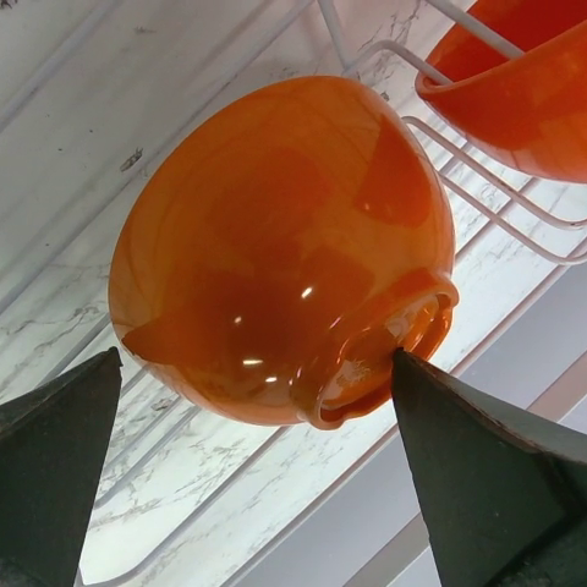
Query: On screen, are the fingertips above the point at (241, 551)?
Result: yes
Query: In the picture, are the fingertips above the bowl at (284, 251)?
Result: no
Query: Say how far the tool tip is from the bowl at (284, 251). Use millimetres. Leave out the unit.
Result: 52
